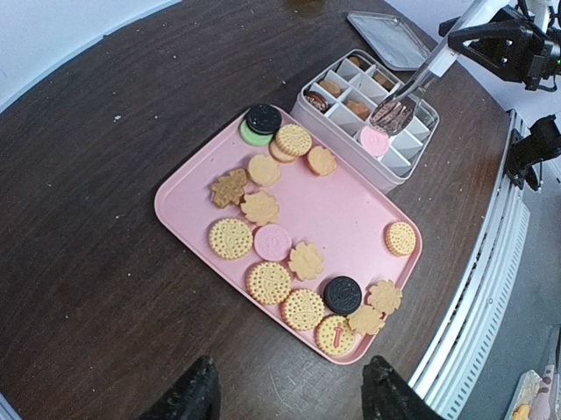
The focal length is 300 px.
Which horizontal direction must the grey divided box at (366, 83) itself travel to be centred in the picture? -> Left
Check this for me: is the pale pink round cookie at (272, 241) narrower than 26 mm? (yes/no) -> No
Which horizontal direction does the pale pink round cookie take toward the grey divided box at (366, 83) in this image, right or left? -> Right
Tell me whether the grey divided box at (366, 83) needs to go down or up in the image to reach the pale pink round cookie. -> Down
